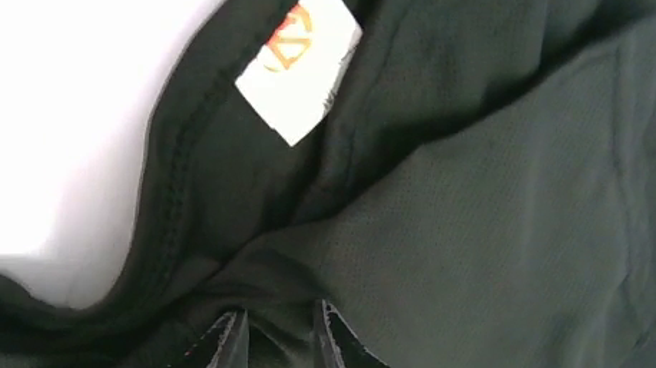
The side offset from the fingertips to the small white label located at [295, 59] works out to 0.5 centimeters right.
From the viewpoint of this photo, the small white label located at [295, 59] is 13.0 centimeters away.
